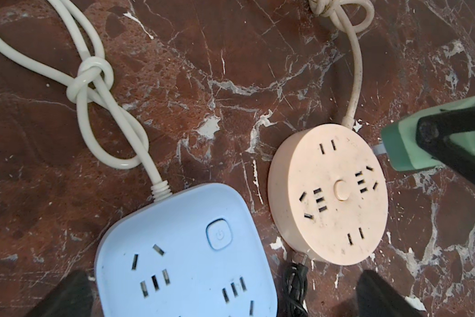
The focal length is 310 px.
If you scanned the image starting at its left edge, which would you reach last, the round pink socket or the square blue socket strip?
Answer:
the round pink socket
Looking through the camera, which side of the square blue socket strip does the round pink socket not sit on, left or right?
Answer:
left
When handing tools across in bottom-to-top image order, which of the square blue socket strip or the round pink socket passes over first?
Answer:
the square blue socket strip
